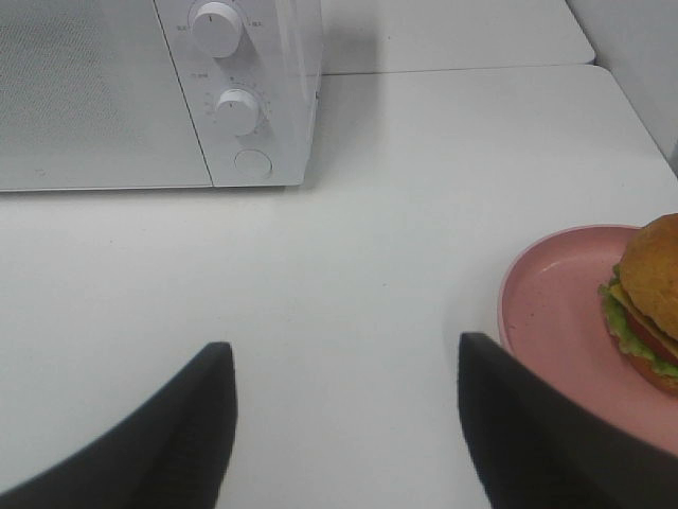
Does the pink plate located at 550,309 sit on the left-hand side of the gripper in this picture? no
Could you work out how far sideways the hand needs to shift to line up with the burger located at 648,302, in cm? 20.1 cm to the right
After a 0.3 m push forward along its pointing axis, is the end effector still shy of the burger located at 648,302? no
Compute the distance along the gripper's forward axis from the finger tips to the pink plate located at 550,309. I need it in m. 0.265 m
